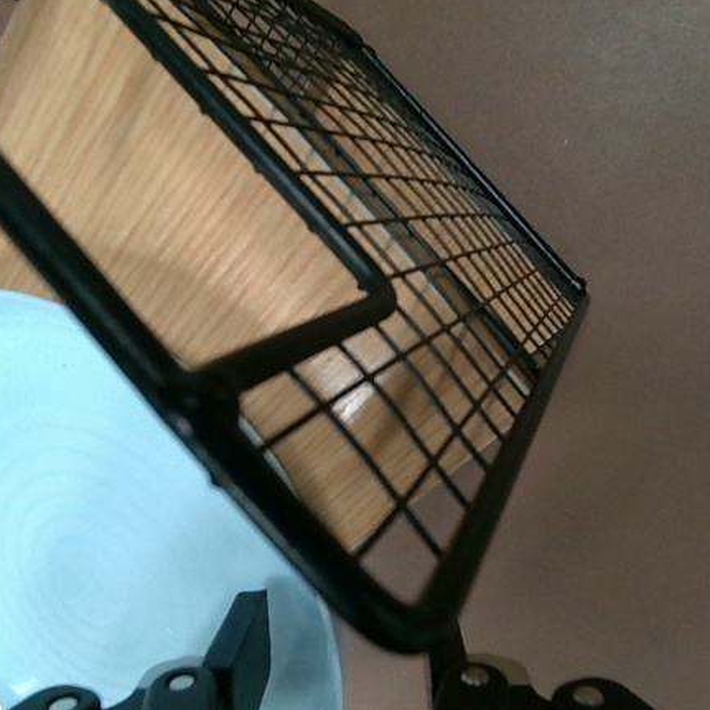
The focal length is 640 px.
Input: Is the plate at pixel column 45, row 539 positioned to the left or right of the gripper in this frame?
Output: left
Input: How far does the hand have to reach forward to get level with the plate?
Output: 1.1 inches
Input: For alignment with the plate, how much vertical motion in the tool frame does the gripper need?
Output: up: 0.5 inches
